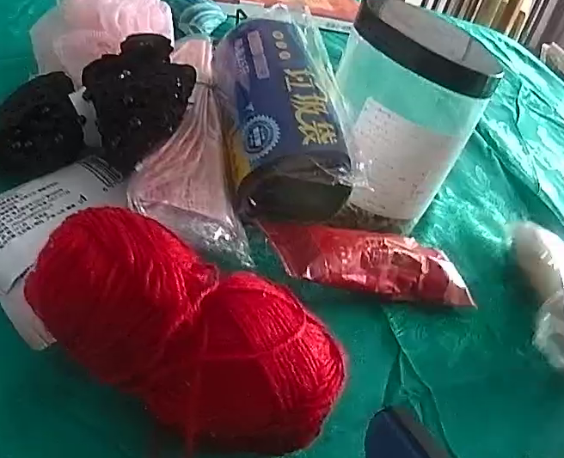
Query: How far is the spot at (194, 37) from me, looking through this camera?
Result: 14.2 in
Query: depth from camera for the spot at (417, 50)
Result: 9.8 in
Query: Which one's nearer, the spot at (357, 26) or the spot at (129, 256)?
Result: the spot at (129, 256)
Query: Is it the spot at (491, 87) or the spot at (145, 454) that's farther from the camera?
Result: the spot at (491, 87)
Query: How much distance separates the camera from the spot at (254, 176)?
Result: 10.1 in
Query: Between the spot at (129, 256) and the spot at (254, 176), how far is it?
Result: 4.0 in
